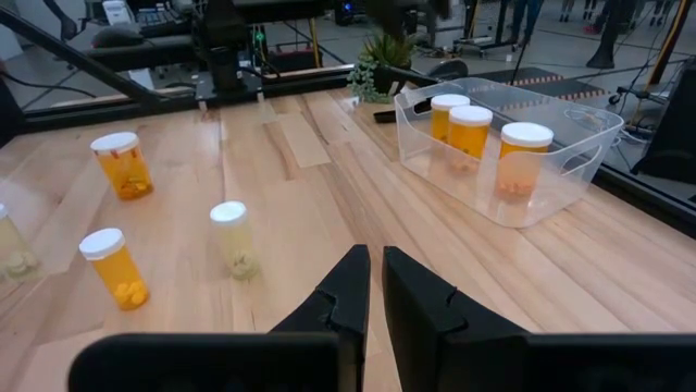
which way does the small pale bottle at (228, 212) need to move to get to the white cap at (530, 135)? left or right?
right

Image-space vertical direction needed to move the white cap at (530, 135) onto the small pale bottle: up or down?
down

